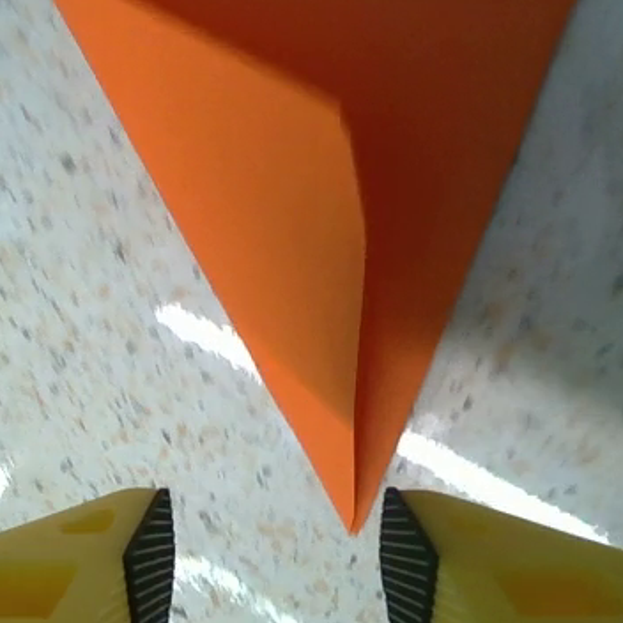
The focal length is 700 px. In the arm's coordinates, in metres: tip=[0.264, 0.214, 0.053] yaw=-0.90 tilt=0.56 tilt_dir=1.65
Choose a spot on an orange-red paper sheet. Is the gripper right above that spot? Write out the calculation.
Orange-red paper sheet: at (314, 20)
Spot straight below the gripper: (385, 413)
Gap right in the picture ≈ -0.014 m
Gap up in the picture ≈ 0.072 m
Picture right, in the arm's axes = (cos(yaw), sin(yaw)) = (cos(-0.90), sin(-0.90)) = (0.622, -0.783)
Picture up, in the arm's axes = (-sin(yaw), cos(yaw)) = (0.783, 0.622)
Move = gap right × picture right + gap up × picture up = -0.014 × (0.622, -0.783) + 0.072 × (0.783, 0.622) = (0.048, 0.056) m
Target = tip + move = (0.264, 0.214) + (0.048, 0.056) = (0.312, 0.270) m
Distance to move = √(0.048² + 0.056²) = 0.074 m
Lined up (within 0.02 m)? 0.074 ≥ 0.02, so no
